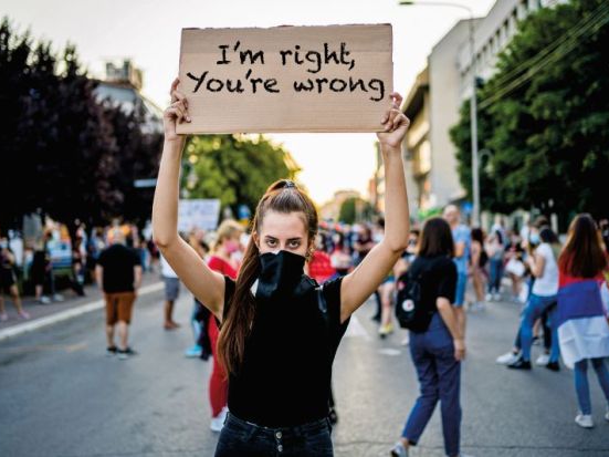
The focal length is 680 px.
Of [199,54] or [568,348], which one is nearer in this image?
[199,54]

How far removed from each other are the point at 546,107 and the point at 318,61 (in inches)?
779

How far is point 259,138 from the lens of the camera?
194ft

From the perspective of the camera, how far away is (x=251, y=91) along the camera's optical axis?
2504 mm

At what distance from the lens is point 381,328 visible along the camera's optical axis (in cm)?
1150

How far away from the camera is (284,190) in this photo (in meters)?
2.51

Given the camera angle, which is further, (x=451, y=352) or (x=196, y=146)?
(x=196, y=146)

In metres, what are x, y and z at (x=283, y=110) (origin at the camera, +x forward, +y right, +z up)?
(2.49, -0.08, 0.43)

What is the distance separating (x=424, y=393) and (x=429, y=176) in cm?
5675

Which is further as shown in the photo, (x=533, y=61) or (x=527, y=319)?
(x=533, y=61)

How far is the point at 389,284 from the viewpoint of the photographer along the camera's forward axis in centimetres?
1174

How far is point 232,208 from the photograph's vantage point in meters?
59.5

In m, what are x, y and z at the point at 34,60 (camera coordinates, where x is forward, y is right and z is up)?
(19.61, -7.88, 4.91)

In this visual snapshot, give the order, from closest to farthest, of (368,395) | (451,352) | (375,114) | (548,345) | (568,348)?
(375,114), (451,352), (568,348), (368,395), (548,345)

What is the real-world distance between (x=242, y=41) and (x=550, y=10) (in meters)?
23.2

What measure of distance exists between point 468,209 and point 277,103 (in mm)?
38849

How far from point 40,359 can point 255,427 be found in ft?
28.6

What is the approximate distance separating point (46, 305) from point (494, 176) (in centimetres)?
2196

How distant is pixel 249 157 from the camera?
2287 inches

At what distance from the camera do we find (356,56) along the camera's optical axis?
2526 millimetres

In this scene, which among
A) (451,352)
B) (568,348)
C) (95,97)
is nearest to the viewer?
(451,352)

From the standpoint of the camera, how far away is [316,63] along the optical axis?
8.28 ft

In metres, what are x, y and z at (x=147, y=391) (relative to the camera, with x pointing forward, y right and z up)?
(7.54, -1.76, -1.82)
